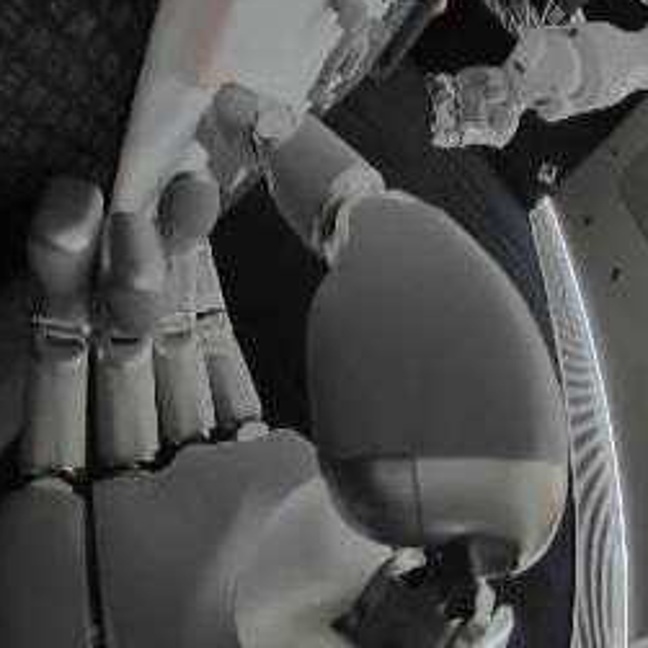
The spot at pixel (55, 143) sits 6.6 centimeters from the camera.
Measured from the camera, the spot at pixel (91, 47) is 5.6 centimeters away.
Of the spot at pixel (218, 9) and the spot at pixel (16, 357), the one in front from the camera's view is the spot at pixel (218, 9).
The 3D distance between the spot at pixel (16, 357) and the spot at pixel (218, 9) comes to 14.2 centimeters.
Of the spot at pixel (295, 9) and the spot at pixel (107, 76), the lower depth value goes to the spot at pixel (107, 76).
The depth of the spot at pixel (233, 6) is 6.4 centimeters.
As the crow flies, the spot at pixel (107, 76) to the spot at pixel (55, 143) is 2.0 centimeters.
